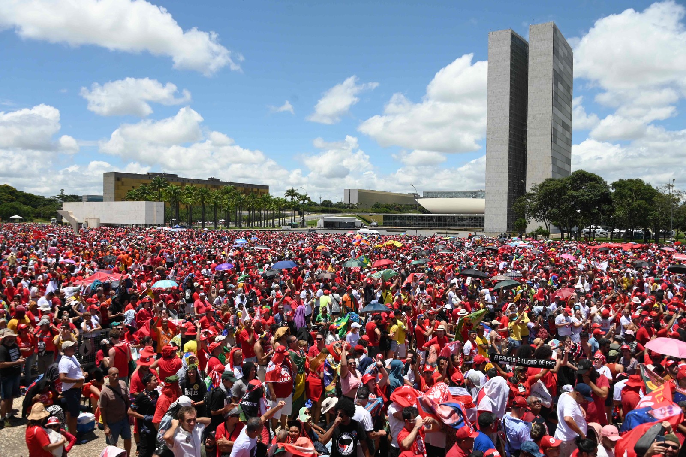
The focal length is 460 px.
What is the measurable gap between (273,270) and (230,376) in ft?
35.8

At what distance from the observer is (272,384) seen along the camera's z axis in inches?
248

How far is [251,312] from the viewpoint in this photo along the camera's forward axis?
36.3 feet

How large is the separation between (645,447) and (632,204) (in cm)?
7189

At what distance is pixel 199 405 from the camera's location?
5.76 metres

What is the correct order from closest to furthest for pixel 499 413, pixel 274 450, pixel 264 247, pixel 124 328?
pixel 274 450 < pixel 499 413 < pixel 124 328 < pixel 264 247

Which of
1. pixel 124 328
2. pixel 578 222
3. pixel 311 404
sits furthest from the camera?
pixel 578 222

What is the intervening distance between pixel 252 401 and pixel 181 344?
3.11 meters

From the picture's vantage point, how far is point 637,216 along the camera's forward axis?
64.6m

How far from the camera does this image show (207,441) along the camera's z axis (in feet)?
17.1

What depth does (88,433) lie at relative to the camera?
7031 millimetres

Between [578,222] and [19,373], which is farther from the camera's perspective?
[578,222]

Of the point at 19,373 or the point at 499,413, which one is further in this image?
the point at 19,373

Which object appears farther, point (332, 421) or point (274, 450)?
point (332, 421)

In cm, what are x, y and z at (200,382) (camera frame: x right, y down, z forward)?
(-185, 200, 591)

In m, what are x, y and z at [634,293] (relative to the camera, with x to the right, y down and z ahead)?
(8.40, 1.87, 13.14)

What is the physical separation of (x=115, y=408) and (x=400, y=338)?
206 inches

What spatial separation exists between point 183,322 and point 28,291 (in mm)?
7218

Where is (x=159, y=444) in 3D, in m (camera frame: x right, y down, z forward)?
(-1.89, 2.23, 4.70)

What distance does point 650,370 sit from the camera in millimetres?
6250

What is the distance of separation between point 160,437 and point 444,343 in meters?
5.11

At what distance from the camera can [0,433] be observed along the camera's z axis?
275 inches

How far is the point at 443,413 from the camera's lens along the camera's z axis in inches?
189
